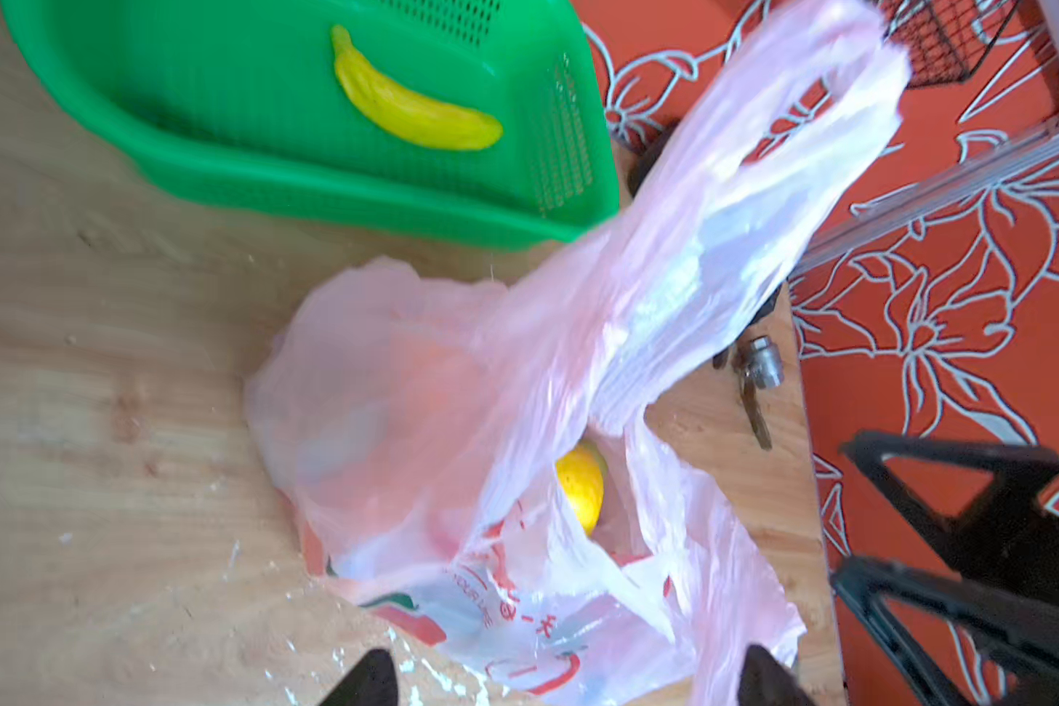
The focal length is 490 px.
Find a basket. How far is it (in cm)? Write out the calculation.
Position in the image: (186, 62)
Endpoints: (66, 110), (602, 110)
Apparent size = 602 - 66 = 536 px
Physical size ≈ 37.0 cm
Depth = focal length × physical size / apparent size = 490 × 37.0 / 536 = 33.8 cm
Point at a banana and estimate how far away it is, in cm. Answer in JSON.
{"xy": [433, 123], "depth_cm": 41.4}
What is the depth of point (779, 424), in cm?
70.9
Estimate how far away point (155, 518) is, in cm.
27.3
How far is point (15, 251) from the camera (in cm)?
26.4
